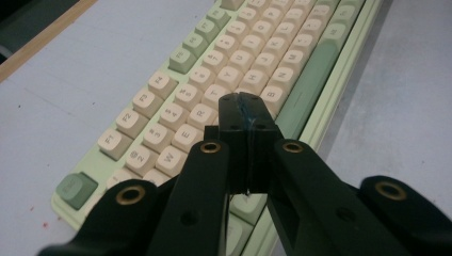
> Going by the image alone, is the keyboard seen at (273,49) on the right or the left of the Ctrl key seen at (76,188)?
right
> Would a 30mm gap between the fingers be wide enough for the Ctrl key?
yes
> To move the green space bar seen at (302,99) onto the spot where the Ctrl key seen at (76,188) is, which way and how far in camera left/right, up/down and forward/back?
146mm left, 57mm down, 7mm back
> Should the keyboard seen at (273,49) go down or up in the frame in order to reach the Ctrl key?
down
